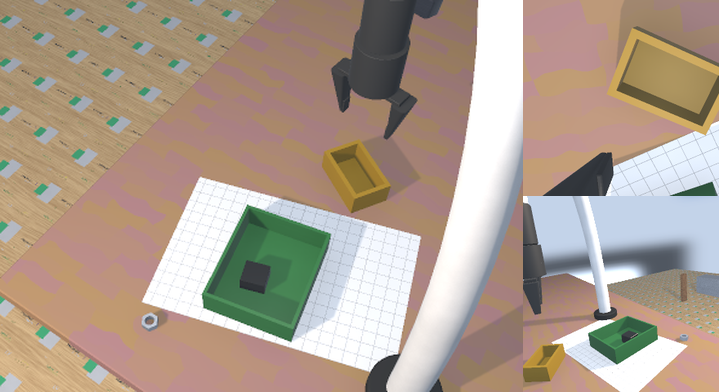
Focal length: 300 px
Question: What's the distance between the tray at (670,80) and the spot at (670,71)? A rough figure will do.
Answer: 9mm

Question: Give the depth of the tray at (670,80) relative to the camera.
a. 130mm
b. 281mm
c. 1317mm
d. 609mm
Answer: b.

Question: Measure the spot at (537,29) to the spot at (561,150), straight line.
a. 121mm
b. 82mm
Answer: a.

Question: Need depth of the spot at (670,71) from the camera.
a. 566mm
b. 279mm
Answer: b.

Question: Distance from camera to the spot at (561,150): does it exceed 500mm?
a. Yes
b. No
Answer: b.

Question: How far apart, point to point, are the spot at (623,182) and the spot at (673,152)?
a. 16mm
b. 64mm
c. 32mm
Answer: b.

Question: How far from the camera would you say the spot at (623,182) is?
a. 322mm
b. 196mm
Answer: a.

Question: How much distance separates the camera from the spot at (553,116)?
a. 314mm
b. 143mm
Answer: a.

